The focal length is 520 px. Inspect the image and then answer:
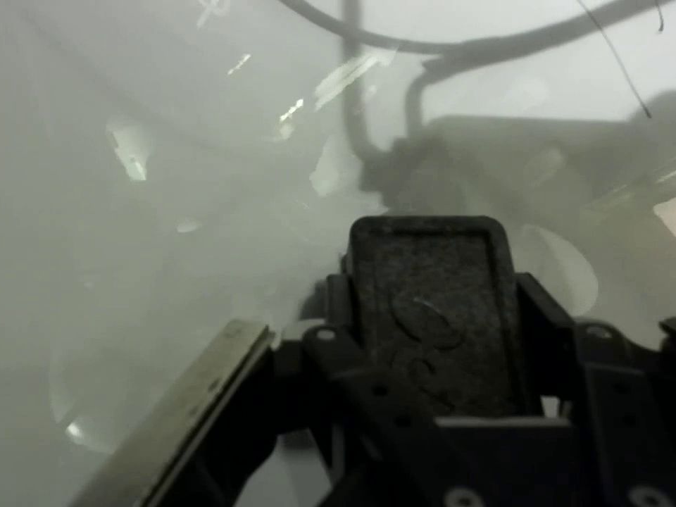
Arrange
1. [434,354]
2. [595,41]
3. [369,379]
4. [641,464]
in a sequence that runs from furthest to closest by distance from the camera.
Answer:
[595,41] > [434,354] > [369,379] > [641,464]

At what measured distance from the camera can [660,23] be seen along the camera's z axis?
1.041 ft

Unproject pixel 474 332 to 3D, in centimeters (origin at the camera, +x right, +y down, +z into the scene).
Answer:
(3.8, 2.2, 14.3)

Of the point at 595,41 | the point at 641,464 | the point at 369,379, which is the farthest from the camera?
the point at 595,41

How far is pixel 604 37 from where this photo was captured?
296mm

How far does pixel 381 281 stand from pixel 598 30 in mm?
243

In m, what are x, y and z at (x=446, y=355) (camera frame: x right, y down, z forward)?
(0.029, 0.028, 0.138)

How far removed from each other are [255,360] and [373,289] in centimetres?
4.8

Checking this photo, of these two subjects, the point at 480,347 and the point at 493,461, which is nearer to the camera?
the point at 493,461

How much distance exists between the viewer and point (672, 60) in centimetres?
31.1

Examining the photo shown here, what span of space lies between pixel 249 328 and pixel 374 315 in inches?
1.50

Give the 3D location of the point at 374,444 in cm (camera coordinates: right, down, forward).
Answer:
(0.6, 3.1, 8.3)

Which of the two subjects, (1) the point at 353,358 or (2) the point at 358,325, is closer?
(1) the point at 353,358

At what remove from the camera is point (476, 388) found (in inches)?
5.30

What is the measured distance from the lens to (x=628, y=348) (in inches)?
4.76

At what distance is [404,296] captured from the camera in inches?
5.80

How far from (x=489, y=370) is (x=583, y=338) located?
2.6cm

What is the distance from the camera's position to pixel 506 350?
0.141m

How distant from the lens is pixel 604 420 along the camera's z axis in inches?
3.46

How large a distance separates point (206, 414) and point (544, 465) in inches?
2.33

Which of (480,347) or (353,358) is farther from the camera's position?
(480,347)

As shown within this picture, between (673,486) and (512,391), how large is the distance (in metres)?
0.063

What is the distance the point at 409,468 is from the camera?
0.074m
